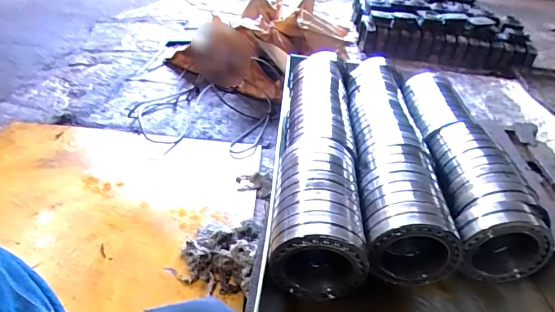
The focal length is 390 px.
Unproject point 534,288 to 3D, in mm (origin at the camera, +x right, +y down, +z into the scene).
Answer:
(600, 309, 905)

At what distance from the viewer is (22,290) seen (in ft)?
0.776

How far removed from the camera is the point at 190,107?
75.45 inches

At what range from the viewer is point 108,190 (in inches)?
52.37

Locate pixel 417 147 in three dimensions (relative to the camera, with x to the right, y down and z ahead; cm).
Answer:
(37.7, -2.4, 104.8)

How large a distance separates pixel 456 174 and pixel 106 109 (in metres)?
1.597

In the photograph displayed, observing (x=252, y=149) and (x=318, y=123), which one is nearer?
(x=318, y=123)

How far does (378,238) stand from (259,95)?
133.5 cm

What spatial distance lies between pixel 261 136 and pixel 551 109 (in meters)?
1.546

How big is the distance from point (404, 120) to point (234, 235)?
1.977 feet

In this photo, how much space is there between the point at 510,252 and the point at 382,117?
50.5 cm

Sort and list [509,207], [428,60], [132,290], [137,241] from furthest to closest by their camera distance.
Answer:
[428,60] > [137,241] > [132,290] > [509,207]

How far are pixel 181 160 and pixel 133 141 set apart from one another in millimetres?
287

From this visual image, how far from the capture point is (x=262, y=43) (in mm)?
2229

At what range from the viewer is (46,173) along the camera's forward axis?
4.866 feet

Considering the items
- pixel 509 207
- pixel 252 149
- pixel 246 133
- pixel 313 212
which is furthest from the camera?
pixel 246 133

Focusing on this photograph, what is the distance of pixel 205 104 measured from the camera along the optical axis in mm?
1922

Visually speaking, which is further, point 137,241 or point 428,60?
point 428,60

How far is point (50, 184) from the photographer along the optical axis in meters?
1.427

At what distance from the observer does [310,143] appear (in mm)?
1029

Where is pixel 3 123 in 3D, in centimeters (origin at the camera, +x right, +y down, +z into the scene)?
(-123.3, -14.4, 174.9)

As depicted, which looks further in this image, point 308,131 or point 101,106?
point 101,106

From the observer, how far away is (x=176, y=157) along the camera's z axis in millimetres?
1476
